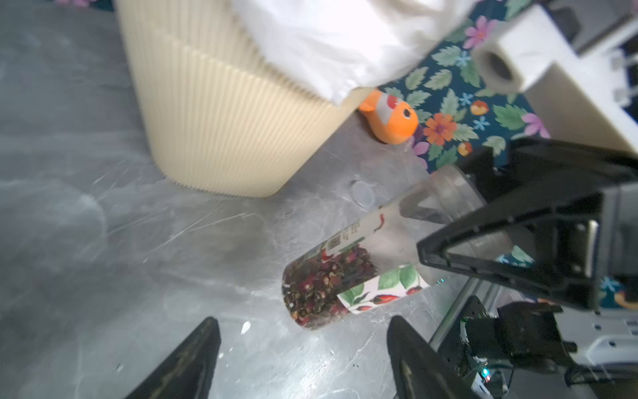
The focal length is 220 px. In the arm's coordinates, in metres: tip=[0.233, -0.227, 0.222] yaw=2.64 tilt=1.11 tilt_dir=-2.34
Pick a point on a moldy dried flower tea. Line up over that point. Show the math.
Moldy dried flower tea: pixel (324, 287)
Going straight down, the gripper lands at: (221, 344)
Error right in the image ≈ 0.049 m
Error up in the image ≈ 0.033 m
Image right, in the arm's axes = (cos(yaw), sin(yaw)) = (cos(2.64), sin(2.64)) = (-0.877, 0.481)
Image up, in the arm's axes = (-sin(yaw), cos(yaw)) = (-0.481, -0.877)
Move = error right · image right + error up · image up = 0.049 · (-0.877, 0.481) + 0.033 · (-0.481, -0.877) = (-0.059, -0.005) m
Target = tip + move = (0.233, -0.227) + (-0.059, -0.005) = (0.174, -0.232) m
Distance to move = √((-0.059)² + (-0.005)²) = 0.059 m
Lined up already (within 0.02 m)? 0.059 ≥ 0.02, so no
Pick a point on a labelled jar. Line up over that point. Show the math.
Labelled jar: pixel (379, 242)
Going straight down, the gripper lands at: (221, 344)
Error right in the image ≈ 0.061 m
Error up in the image ≈ 0.051 m
Image right, in the arm's axes = (cos(yaw), sin(yaw)) = (cos(2.64), sin(2.64)) = (-0.877, 0.481)
Image up, in the arm's axes = (-sin(yaw), cos(yaw)) = (-0.481, -0.877)
Move = error right · image right + error up · image up = 0.061 · (-0.877, 0.481) + 0.051 · (-0.481, -0.877) = (-0.078, -0.015) m
Target = tip + move = (0.233, -0.227) + (-0.078, -0.015) = (0.155, -0.242) m
Distance to move = √((-0.078)² + (-0.015)²) = 0.079 m
Lined up already (within 0.02 m)? 0.079 ≥ 0.02, so no
